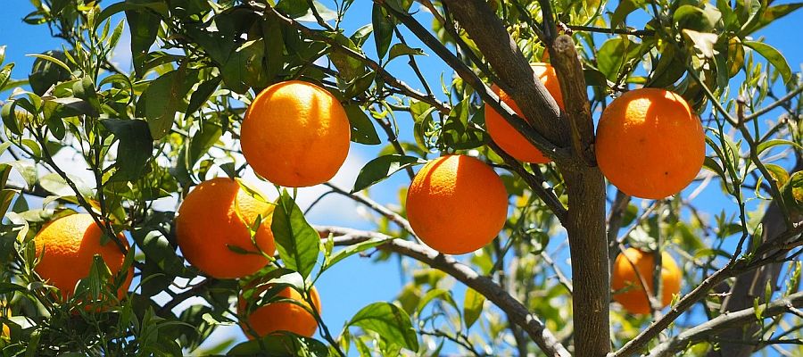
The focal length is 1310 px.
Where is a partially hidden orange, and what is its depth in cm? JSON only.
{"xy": [649, 143], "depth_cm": 85.6}
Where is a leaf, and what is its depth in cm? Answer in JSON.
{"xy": [294, 236], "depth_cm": 102.6}
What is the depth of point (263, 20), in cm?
94.7
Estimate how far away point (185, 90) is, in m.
0.95
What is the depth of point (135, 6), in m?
0.89
